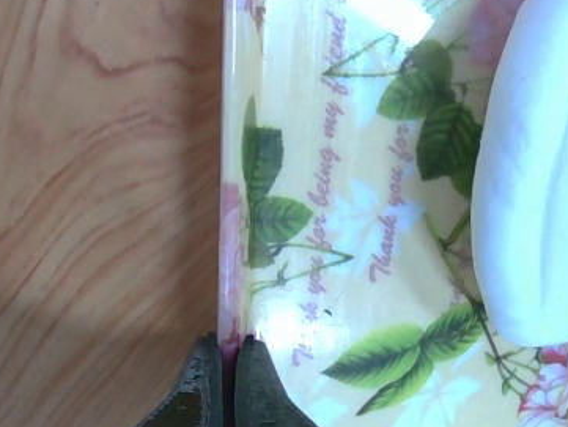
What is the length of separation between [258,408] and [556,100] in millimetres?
89

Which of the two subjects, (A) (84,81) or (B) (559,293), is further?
(B) (559,293)

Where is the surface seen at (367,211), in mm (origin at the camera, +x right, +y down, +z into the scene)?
(18, 0, 153)

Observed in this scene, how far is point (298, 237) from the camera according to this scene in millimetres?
148

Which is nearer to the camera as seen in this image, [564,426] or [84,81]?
[84,81]

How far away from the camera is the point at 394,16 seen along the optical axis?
14.5cm

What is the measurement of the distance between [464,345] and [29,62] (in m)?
0.12

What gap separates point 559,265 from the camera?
0.15 m

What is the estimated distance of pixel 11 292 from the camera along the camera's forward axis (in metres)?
0.13

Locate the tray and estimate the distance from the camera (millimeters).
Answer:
(345, 251), 153 millimeters

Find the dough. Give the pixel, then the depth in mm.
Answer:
(565, 139), 146 mm

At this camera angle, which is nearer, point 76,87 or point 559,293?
point 76,87

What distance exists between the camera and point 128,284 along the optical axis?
0.14m

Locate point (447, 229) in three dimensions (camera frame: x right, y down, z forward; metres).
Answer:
(0.038, 0.004, 0.161)

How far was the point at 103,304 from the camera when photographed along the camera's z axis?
139 mm

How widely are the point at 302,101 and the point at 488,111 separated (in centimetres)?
3.9

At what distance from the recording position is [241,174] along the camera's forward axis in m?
0.14

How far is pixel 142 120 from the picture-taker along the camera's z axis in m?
0.13

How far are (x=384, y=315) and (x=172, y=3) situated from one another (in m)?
0.08
